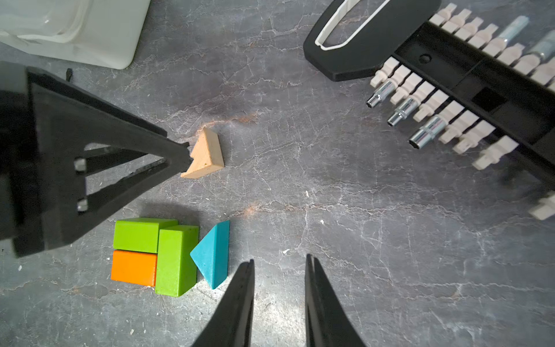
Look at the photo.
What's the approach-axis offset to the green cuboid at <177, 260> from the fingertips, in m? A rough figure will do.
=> 0.08
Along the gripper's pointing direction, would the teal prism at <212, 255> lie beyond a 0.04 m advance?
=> yes
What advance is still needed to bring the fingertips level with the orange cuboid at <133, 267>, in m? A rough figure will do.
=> 0.08
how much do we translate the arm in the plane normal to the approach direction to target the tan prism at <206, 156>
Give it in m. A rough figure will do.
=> 0.08 left and 0.00 up
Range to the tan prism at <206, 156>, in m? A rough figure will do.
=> 0.21
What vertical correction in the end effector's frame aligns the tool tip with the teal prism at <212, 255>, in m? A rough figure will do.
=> 0.07 down
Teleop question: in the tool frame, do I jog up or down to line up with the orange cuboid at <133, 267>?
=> down
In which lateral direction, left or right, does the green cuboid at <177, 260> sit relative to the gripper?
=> left
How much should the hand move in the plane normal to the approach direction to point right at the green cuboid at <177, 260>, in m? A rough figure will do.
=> 0.11 left and 0.08 down
